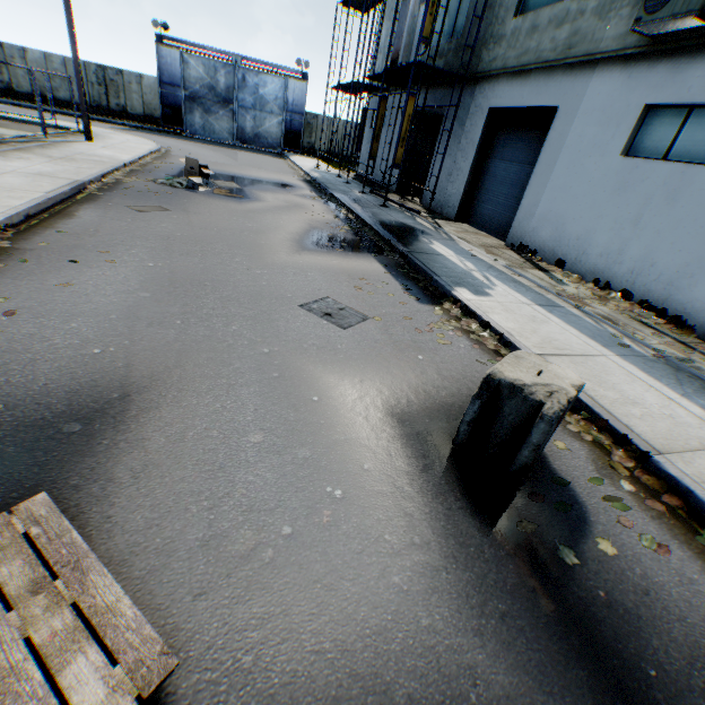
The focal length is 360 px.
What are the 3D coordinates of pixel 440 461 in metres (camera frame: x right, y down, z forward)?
(0.79, 0.99, 3.28)

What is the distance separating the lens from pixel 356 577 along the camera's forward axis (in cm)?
227

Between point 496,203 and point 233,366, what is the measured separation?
496 inches

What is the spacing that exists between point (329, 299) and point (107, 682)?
16.5 feet

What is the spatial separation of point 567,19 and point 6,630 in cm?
1520

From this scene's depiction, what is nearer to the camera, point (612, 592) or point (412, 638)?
point (412, 638)

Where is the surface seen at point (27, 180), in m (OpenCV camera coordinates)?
(-7.39, -3.92, 8.17)

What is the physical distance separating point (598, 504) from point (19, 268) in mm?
7388

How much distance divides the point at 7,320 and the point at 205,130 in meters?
33.9

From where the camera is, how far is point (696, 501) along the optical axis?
3.26 meters

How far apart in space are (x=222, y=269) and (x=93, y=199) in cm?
502

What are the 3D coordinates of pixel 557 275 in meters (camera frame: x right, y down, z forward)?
(5.55, -2.09, 9.83)

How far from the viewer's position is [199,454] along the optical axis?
2.85 meters

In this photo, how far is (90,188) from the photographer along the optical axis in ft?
30.3

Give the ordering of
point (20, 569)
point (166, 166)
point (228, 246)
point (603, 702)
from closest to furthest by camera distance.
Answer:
point (20, 569)
point (603, 702)
point (228, 246)
point (166, 166)

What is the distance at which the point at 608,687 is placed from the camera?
203 centimetres

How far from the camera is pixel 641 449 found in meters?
3.70

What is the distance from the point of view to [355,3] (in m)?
20.0

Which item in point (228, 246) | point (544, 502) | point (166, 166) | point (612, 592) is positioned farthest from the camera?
point (166, 166)

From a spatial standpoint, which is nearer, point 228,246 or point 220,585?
point 220,585

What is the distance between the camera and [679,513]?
129 inches

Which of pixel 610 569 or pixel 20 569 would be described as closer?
pixel 20 569

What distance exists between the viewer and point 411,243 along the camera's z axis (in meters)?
9.87
